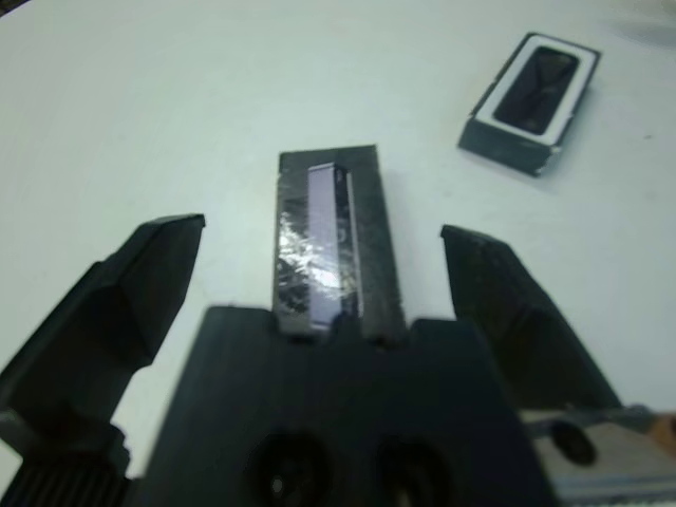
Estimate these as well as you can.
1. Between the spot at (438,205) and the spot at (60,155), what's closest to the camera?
the spot at (438,205)
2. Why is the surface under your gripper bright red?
The surface isn't red; it's white or very pale.
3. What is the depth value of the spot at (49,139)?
251 millimetres
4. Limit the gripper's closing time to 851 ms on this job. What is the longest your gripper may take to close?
Your limit for closing the gripper is 851 ms.
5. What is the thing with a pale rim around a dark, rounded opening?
It looks like a small, dark rectangular box-shaped part, though I can't tell what it's for.
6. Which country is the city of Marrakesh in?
Morocco
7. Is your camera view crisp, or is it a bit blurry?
It's a bit blurry, with soft edges throughout the view.
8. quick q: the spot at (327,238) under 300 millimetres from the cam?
yes
